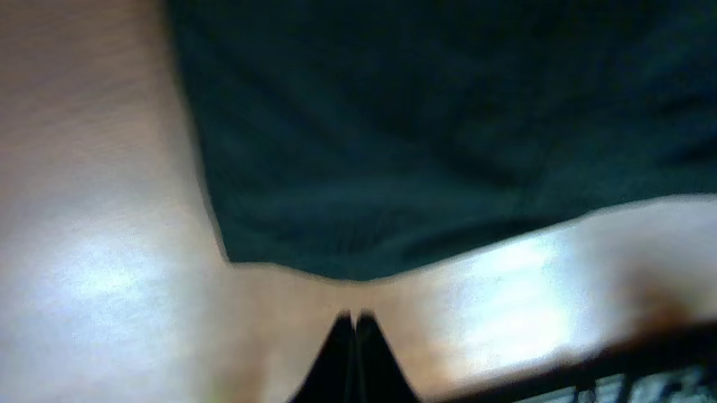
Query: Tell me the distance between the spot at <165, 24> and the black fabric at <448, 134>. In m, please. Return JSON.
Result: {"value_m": 0.158}
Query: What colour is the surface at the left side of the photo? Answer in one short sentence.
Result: The surface is a pinkish brown.
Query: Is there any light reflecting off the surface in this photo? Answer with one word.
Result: Yes
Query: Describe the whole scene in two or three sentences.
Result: A dark piece of cloth lies across a shiny, brownish surface, covering much of the upper part of the view. The dark tips of a gripper poke in at the bottom centre, and something dark with pale markings sits in the bottom right corner. The picture is blurry, with bright glare on the surface.
